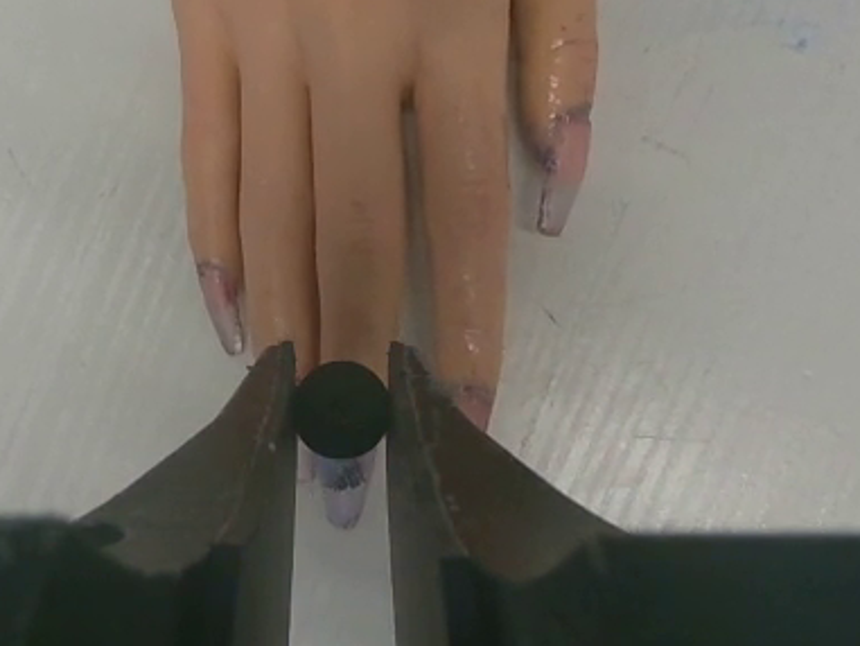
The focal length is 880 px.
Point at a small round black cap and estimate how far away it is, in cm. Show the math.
Position in the image: (341, 400)
Endpoints: (340, 362), (340, 459)
Apparent size = 459 - 362 = 97 px
Real size ≈ 1.4 cm
Distance from the camera = focal length · real size / apparent size = 880 · 1.4 / 97 = 12.7 cm
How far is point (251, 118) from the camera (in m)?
0.176
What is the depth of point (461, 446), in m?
0.098
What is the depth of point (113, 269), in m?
0.194
